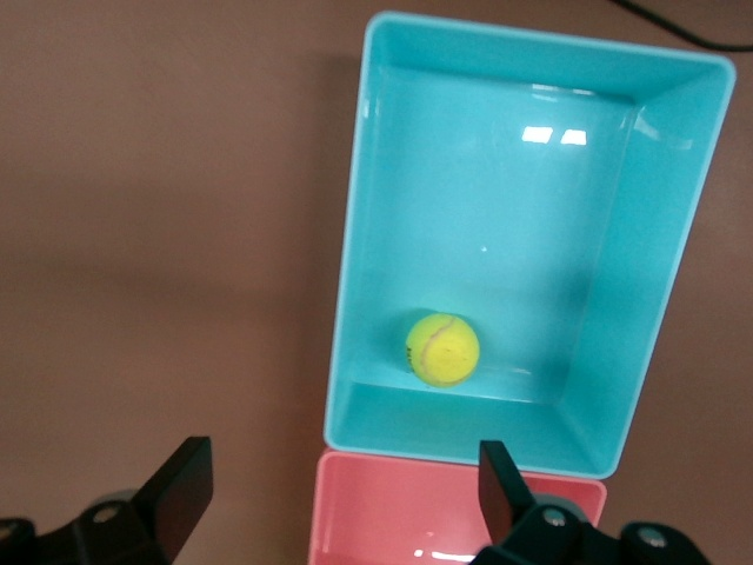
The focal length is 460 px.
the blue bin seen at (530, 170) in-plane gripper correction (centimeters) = 14.9 right / 13.3 up
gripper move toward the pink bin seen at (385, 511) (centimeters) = 2.0 right / 23.1 down / 31.5 forward
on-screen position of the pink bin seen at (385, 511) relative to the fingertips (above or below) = below
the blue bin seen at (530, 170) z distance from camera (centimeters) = 40.8
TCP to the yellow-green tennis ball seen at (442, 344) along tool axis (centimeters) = 22.3
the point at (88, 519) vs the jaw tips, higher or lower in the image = lower
